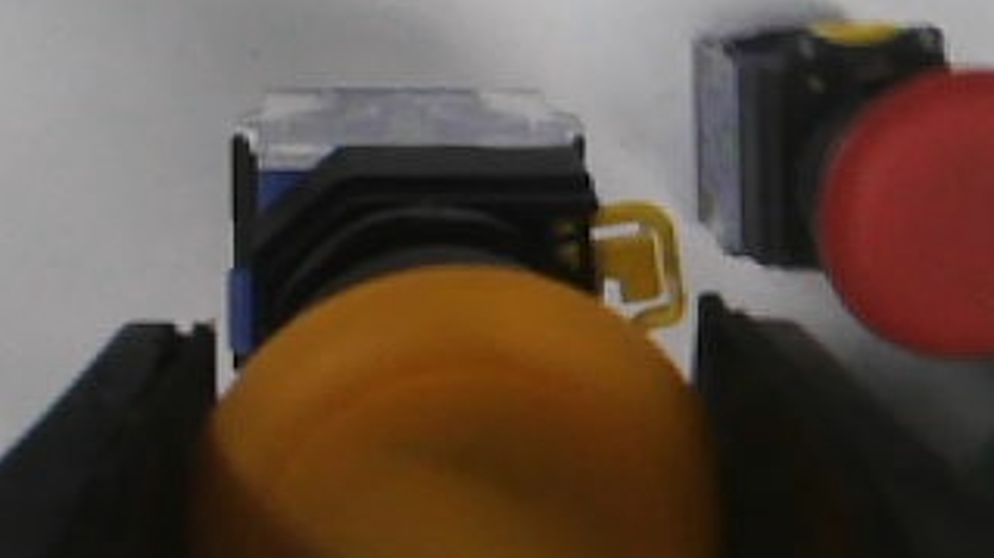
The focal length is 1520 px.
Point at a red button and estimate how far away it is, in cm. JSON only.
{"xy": [967, 191], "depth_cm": 19.0}
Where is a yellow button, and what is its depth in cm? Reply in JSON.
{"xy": [456, 519], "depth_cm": 10.4}
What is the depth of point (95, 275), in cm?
25.4
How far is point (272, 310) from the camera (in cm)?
13.7
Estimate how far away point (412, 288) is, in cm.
10.8
